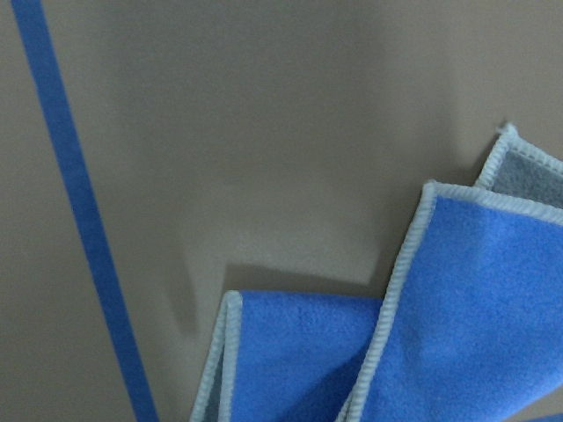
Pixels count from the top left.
### how far away is the surface at <354, 43> from the surface at <8, 347>
Tell me briefly.
About 0.191 meters.

### depth from camera for the surface at <405, 155>
Tell me briefly.
0.167 meters from the camera.

### depth of the surface at <391, 99>
Tell me briefly.
Roughly 0.161 meters from the viewpoint.

### Using depth, how far is the surface at <405, 155> from the surface at <522, 240>? Tell me briefly.
Roughly 0.057 meters in a straight line.

### For the log: distance between the surface at <310, 363> and the surface at <391, 99>? Tell me briefly.
Around 0.115 meters, point to point.

